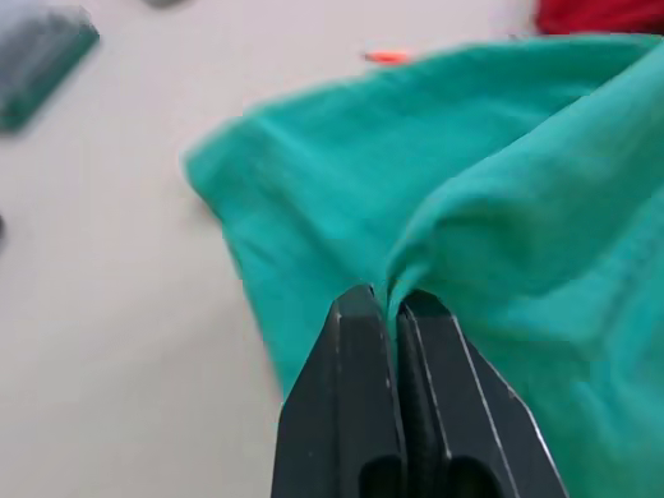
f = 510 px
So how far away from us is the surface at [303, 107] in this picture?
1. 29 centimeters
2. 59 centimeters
1
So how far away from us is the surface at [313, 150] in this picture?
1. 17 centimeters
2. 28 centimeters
2
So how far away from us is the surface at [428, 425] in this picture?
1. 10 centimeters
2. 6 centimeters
2
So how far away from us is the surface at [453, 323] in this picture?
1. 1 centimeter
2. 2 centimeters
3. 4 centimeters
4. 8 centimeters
4
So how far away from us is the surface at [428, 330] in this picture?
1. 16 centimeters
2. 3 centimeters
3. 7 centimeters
3
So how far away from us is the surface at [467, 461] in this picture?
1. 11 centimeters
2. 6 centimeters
2
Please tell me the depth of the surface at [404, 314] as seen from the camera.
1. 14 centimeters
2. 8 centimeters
2
